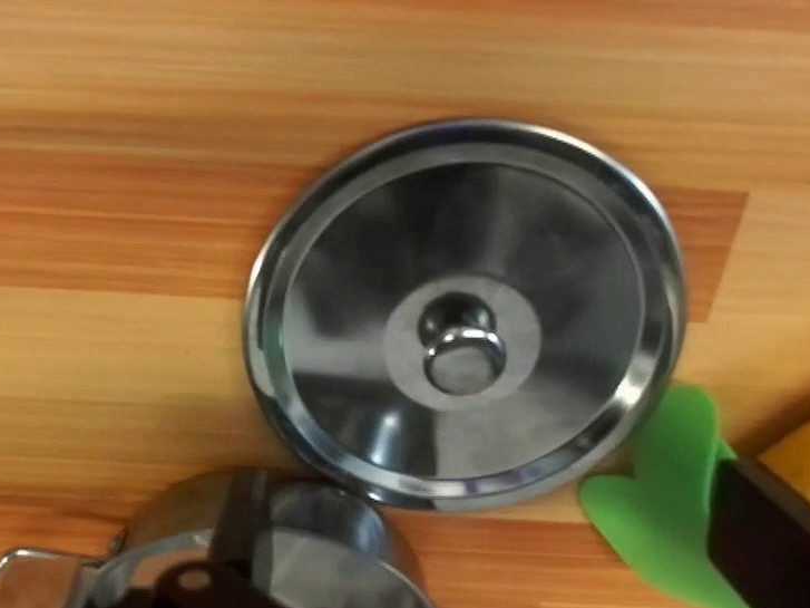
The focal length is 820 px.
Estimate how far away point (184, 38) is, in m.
0.154
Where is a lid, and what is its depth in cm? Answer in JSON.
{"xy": [462, 316], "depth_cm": 18.2}
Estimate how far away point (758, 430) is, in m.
0.200
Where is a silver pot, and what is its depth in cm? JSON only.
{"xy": [343, 572], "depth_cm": 19.6}
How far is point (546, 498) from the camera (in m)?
0.212
